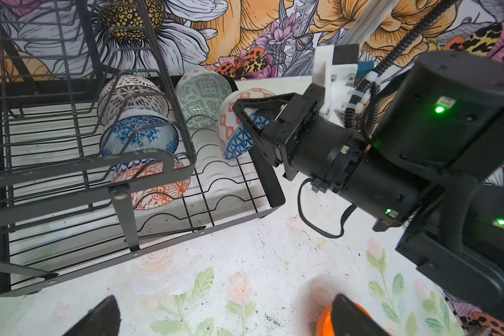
Operator: To get the dark-and-white bowl located at (132,93) out of the picture by the longest sideways route, do I slide it left or right?
[A] right
[B] left
Robot: A
Operator: Gust hitting the dark-and-white bowl located at (132,93) on its outward-facing side: would it move right or left in the photo?
[A] right
[B] left
Robot: A
